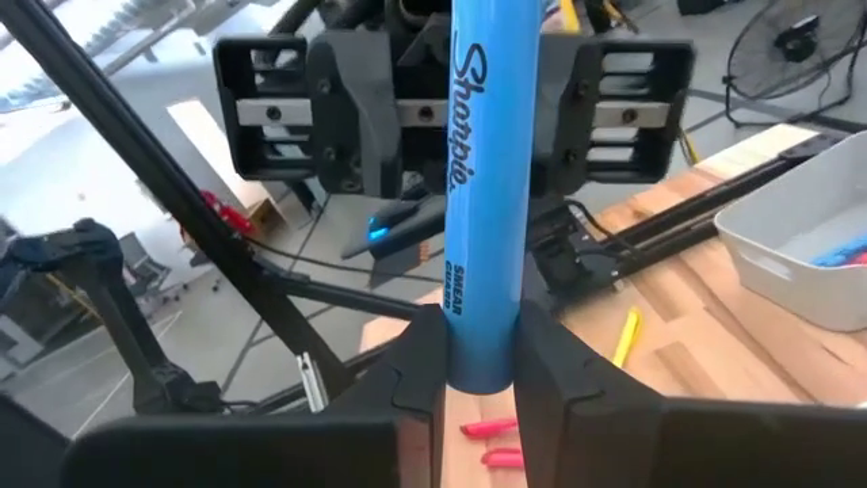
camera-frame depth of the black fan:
204.2cm.
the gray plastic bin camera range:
47.0cm.
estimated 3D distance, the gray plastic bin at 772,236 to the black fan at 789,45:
225.4cm.
